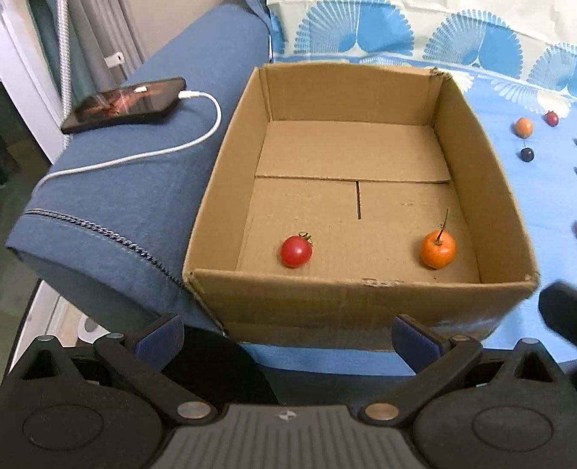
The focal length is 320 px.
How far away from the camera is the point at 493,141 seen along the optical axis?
0.462 meters

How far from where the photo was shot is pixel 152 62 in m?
0.419

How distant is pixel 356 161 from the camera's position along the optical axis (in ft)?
1.380

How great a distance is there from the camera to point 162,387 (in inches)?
2.65

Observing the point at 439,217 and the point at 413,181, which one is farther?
the point at 413,181

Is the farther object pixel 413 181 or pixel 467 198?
pixel 413 181

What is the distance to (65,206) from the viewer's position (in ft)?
0.768

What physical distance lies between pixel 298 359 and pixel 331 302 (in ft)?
0.373

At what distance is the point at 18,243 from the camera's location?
217 millimetres

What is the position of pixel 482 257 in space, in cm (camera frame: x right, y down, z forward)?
(20.5, 2.4, 29.2)

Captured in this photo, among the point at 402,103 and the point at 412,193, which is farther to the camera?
the point at 402,103

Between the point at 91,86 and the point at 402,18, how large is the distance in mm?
775

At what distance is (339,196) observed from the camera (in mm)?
388

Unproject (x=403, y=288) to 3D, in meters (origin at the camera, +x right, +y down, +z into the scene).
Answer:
(0.077, 0.036, 0.203)

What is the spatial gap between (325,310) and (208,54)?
415 millimetres

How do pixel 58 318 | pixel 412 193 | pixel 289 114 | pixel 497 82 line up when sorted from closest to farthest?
pixel 412 193 → pixel 289 114 → pixel 497 82 → pixel 58 318

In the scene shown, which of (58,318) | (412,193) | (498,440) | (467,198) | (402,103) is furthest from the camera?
(58,318)

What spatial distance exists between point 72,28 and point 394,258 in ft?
2.771

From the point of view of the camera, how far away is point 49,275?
0.240 metres

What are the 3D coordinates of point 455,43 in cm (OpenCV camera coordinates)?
(37.5, -43.4, 55.6)

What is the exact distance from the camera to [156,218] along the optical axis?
0.266 metres

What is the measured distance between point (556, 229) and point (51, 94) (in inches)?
49.85

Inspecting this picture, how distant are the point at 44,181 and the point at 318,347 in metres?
0.330
